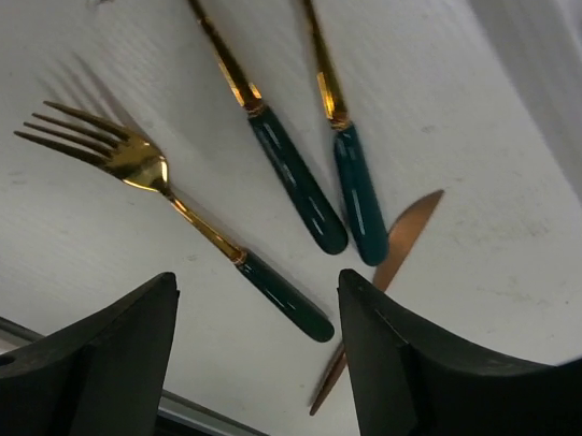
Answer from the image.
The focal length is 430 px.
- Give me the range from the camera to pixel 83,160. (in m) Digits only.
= 0.173
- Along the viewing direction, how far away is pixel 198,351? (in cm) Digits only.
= 27.2
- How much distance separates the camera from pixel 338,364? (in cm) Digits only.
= 28.5
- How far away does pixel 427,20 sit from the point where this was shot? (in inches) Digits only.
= 5.9
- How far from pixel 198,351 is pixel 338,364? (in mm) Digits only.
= 93
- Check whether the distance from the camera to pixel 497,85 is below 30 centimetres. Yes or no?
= yes
